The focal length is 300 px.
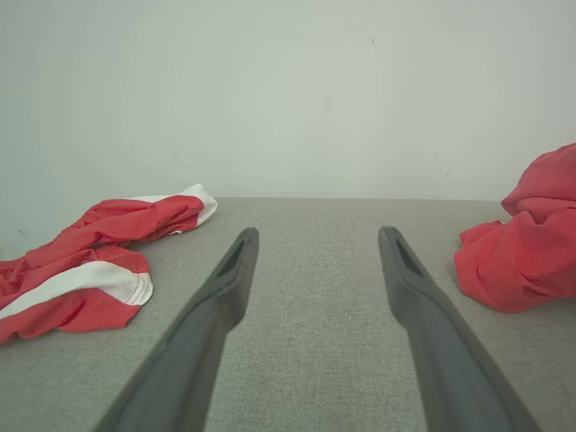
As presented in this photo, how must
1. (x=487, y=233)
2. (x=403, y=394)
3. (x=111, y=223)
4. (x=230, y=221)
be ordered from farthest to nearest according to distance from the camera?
(x=230, y=221) → (x=111, y=223) → (x=487, y=233) → (x=403, y=394)

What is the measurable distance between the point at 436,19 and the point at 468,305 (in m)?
0.524

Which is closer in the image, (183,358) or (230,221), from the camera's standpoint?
(183,358)

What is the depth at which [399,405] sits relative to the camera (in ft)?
0.608

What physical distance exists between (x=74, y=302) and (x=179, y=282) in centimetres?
8.9

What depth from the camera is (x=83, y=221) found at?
42.5 cm

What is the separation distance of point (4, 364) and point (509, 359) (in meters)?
0.404

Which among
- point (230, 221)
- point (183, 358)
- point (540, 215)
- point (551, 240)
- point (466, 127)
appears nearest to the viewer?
point (183, 358)

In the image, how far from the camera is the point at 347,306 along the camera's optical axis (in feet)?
0.854

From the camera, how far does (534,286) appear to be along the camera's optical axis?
21.7 cm

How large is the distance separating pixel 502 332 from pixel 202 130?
2.039 ft

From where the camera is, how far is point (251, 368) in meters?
0.221

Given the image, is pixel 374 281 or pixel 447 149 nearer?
pixel 374 281

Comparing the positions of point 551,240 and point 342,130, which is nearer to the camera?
point 551,240

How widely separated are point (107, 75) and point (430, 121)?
0.660 metres

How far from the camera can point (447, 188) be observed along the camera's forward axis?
63.7 cm

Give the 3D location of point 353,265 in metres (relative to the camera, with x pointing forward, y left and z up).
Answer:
(0.310, -0.070, -0.053)

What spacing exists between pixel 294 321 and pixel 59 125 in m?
0.721

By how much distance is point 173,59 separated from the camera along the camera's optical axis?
1.979 feet

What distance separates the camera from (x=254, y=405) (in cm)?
19.8

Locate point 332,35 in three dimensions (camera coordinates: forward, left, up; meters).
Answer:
(0.552, -0.083, 0.334)

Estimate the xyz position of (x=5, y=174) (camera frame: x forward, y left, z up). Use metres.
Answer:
(0.747, 0.677, 0.100)

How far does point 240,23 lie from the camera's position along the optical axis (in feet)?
1.850
